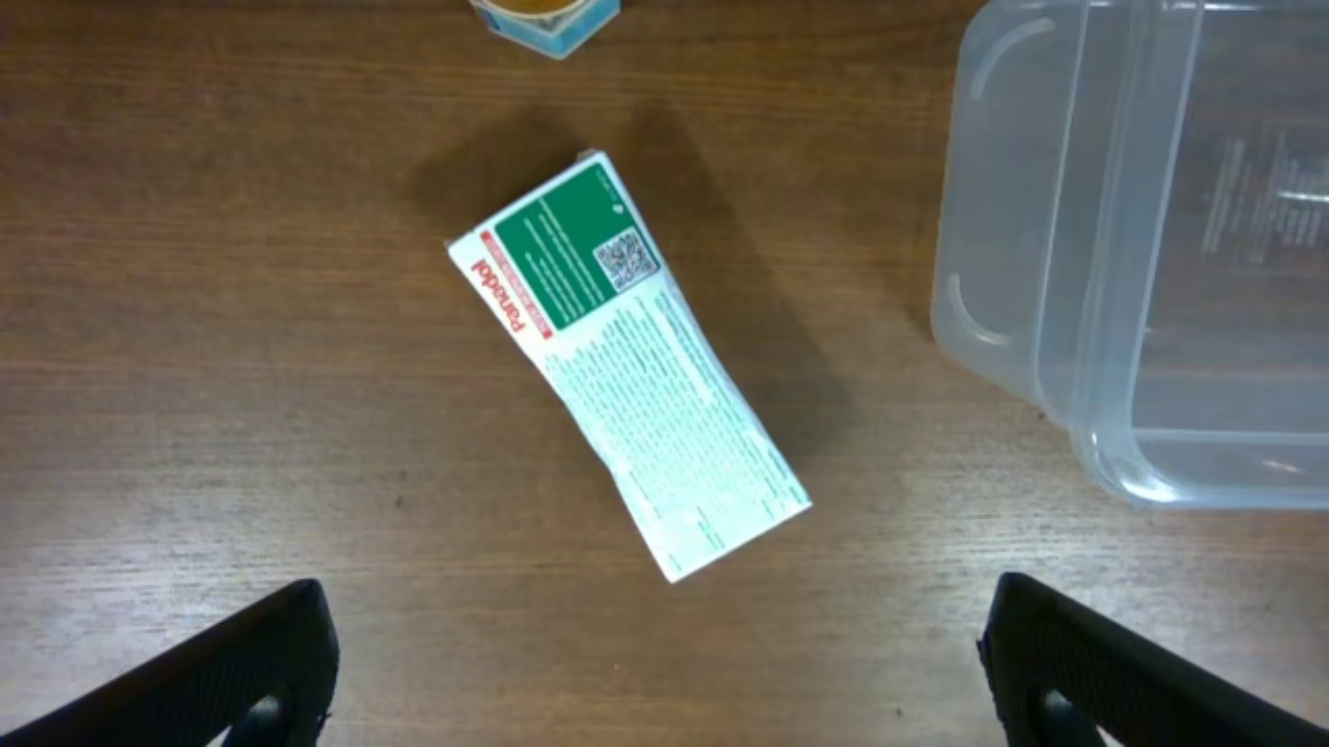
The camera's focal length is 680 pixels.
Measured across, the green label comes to 3.4 centimetres.
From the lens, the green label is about 18.5 centimetres away.
